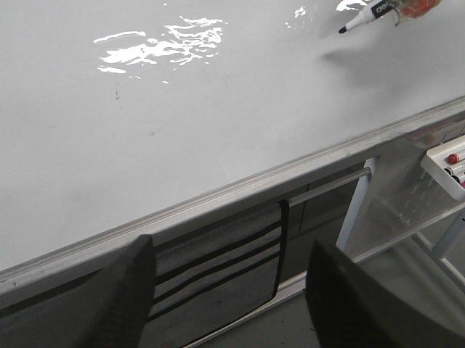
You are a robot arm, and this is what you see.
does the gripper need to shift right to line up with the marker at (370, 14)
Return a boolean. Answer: True
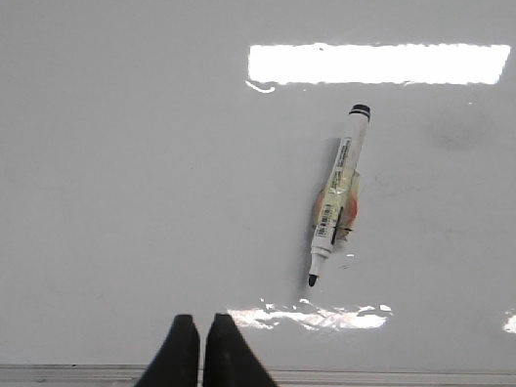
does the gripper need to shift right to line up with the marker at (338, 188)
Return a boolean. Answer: True
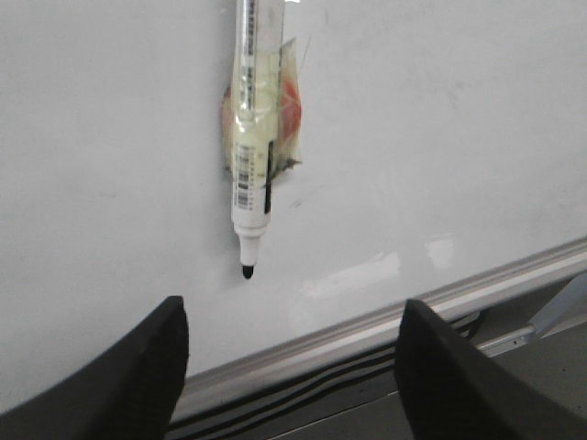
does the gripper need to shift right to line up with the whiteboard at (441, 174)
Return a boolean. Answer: True
